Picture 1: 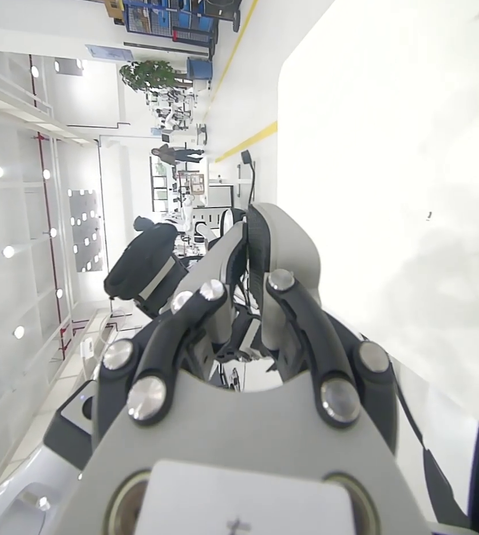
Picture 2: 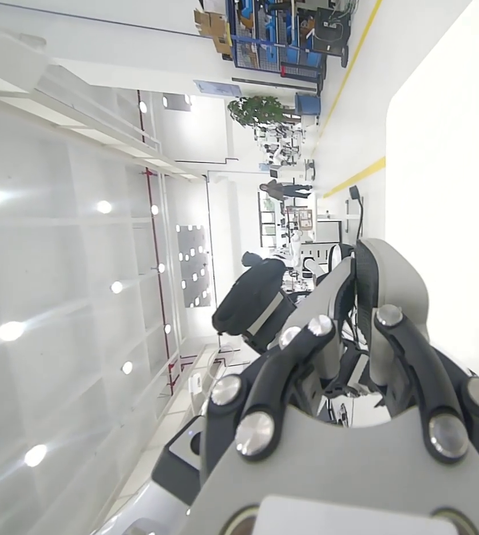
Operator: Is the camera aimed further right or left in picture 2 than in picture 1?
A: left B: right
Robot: A
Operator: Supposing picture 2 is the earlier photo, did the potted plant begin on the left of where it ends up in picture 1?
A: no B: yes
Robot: A
